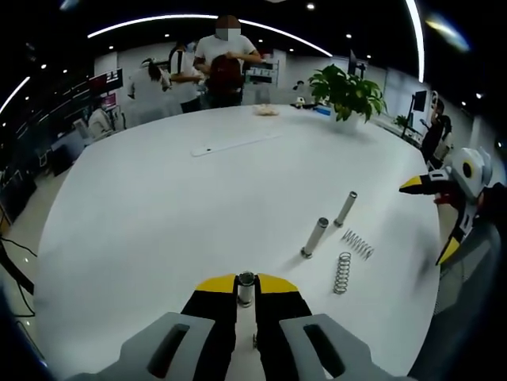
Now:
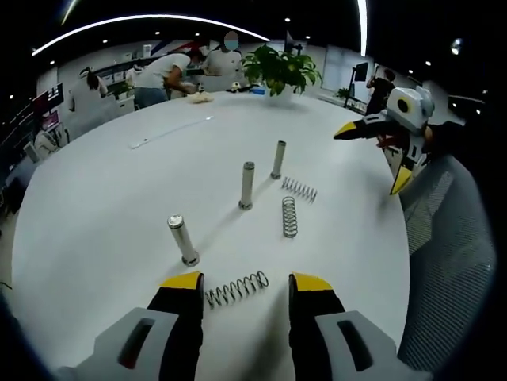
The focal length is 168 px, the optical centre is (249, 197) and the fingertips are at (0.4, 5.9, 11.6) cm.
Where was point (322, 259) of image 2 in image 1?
[360, 319]
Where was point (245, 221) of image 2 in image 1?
[304, 269]
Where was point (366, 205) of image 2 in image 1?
[410, 269]
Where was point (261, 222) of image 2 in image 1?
[316, 273]
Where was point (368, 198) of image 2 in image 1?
[414, 260]
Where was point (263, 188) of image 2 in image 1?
[325, 236]
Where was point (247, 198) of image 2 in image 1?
[311, 249]
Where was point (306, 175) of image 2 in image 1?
[366, 227]
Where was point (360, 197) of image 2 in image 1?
[407, 258]
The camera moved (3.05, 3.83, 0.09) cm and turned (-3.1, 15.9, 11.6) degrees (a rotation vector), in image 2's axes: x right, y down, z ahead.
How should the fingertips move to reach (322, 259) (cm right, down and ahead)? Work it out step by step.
Same point in image 1: (360, 319)
Lens distortion: too large to triangulate
Depth by eye ≈ 15.5 cm
Right of the camera ≈ 7.6 cm
Down from the camera ≈ 6.4 cm
From the fingertips = (right, down, depth) − fingertips = (7.6, 6.4, 15.5) − (0.4, 5.9, 11.6) = (7.2, 0.5, 3.9) cm
If I closed now, would that point be between the fingertips? no
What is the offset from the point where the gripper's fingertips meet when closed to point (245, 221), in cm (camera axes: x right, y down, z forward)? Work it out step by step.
Same point in image 1: (304, 269)
Lens distortion: too large to triangulate
Depth by eye ≈ 18.8 cm
Right of the camera = (x − centre x) × depth / focal length = (245 − 249) × 18.8 / 168 = -0.4 cm
Down from the camera = (y − centre y) × depth / focal length = (221 − 197) × 18.8 / 168 = 2.7 cm
From the fingertips = (right, down, depth) − fingertips = (-0.4, 2.7, 18.8) − (0.4, 5.9, 11.6) = (-0.8, -3.2, 7.2) cm
If I closed now, would that point be between the fingertips? no
